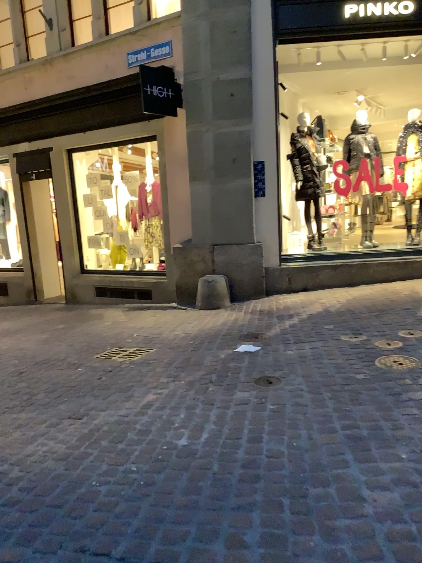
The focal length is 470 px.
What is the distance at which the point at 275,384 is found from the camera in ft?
10.2

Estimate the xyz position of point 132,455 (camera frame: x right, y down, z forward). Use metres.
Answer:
(-0.39, 0.89, 2.32)

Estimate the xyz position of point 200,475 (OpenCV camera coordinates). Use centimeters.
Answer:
(-4, 89, 208)

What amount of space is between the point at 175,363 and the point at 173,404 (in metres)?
0.87

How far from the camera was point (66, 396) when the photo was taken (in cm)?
329

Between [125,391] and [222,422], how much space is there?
925mm

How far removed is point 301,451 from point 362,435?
333mm

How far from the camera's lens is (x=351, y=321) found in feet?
14.5

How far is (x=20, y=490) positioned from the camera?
209 centimetres

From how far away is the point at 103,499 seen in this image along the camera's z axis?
1.96 m

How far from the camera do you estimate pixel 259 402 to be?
285 cm

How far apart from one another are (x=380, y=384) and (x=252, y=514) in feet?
4.76

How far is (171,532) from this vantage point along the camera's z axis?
5.63ft

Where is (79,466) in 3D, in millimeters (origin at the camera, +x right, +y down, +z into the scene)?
(-633, 922, 2256)

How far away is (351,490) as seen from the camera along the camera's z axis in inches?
73.2

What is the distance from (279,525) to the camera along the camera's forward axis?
1.70 meters
